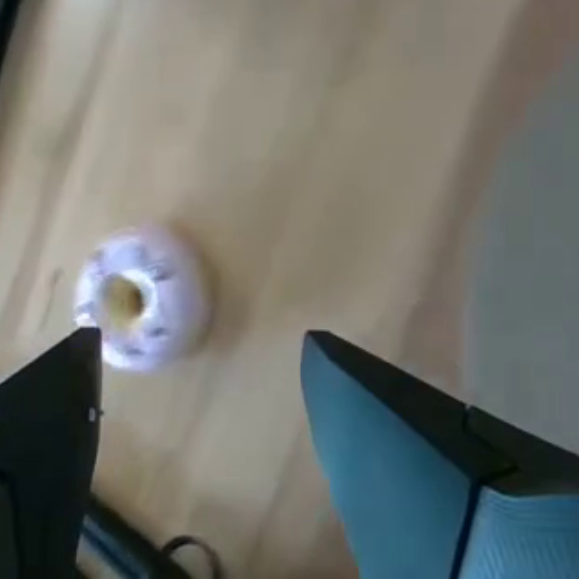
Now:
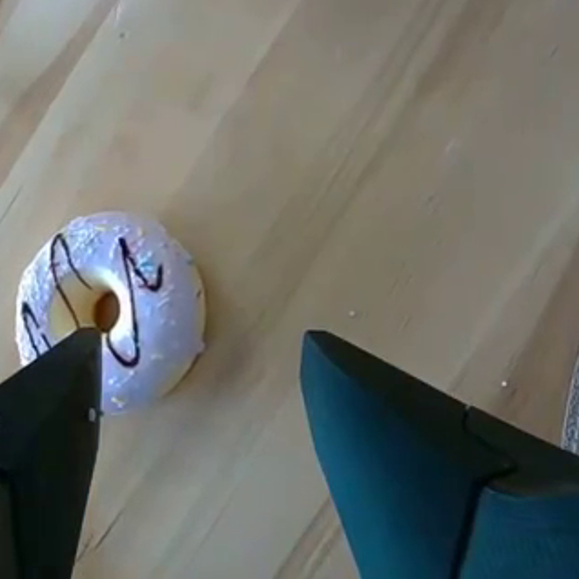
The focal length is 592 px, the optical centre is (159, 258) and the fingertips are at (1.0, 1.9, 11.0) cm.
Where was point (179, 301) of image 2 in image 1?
[187, 286]
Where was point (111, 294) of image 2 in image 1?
[138, 288]
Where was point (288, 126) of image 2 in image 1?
[245, 132]
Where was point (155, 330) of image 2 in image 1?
[173, 309]
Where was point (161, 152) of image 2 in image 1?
[160, 170]
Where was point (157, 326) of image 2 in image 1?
[174, 306]
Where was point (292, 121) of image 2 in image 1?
[247, 127]
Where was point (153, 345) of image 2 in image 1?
[173, 319]
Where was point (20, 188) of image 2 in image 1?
[68, 217]
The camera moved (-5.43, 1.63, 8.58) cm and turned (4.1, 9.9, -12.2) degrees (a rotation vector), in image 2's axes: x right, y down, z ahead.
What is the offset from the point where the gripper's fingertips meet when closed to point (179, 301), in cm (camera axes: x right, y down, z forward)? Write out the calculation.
In image 1: (187, 286)
Lens distortion: small
Corrected for the turn = (187, 286) rotated by (-4.1, -9.9, 12.2) degrees = (74, 323)
Disparity in x = 74 - 179 = -105 px
Pixels from centre = 74 - 159 = -85 px
Depth = (focal length · move right - pixels from centre · move ahead) / disparity = (592 · (-5.43) - (-85) · 8.58) / (-105) = (-3214.56 - (-729.3)) / (-105) = -2485.26 / (-105) = 23.7 cm
Right of the camera = (x - centre x) · depth / focal length = (179 - 159) · 23.7 / 592 = 0.8 cm
Down from the camera = (y - centre y) · depth / focal length = (301 - 258) · 23.7 / 592 = 1.7 cm
From the fingertips = (right, down, depth) - fingertips = (0.8, 1.7, 23.7) - (1.0, 1.9, 11.0) = (-0.2, -0.2, 12.7) cm
Between the fingers? no
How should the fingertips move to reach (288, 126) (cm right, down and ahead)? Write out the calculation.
In image 1: (245, 132)
Lens distortion: small
Corrected for the turn = (245, 132) rotated by (-4.1, -9.9, 12.2) degrees = (162, 187)
Disparity in x = 162 - 288 = -126 px
Pixels from centre = 162 - 159 = 3 px
Depth = (focal length · move right - pixels from centre · move ahead) / disparity = (592 · (-5.43) - 3 · 8.58) / (-126) = (-3214.56 - 25.74) / (-126) = -3240.3 / (-126) = 25.7 cm
Right of the camera = (x - centre x) · depth / focal length = (288 - 159) · 25.7 / 592 = 5.6 cm
Down from the camera = (y - centre y) · depth / focal length = (126 - 258) · 25.7 / 592 = -5.7 cm
From the fingertips = (right, down, depth) - fingertips = (5.6, -5.7, 25.7) - (1.0, 1.9, 11.0) = (4.6, -7.6, 14.7) cm
Between the fingers? no
